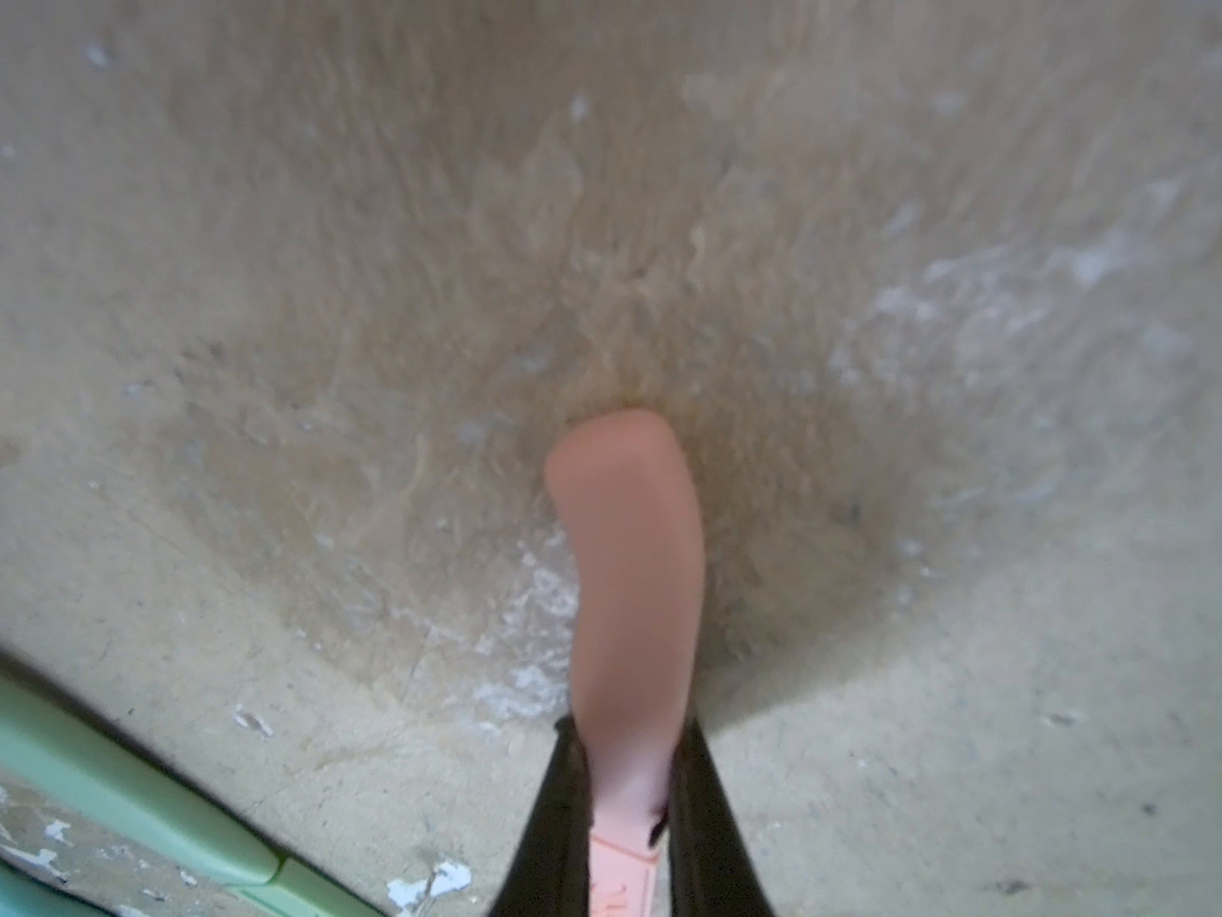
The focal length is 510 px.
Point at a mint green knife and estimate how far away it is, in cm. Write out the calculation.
Location: (54, 737)
Opposite edges: (116, 830), (151, 765)
Span in pixels = sqrt((151 - 116)^2 + (830 - 765)^2) = 74 px
Actual span ≈ 1.6 cm
Depth = focal length * actual span / span in pixels = 510 * 1.6 / 74 = 11.0 cm
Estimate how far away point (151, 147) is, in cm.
5.7
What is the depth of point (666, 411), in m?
0.065
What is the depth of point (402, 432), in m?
0.071
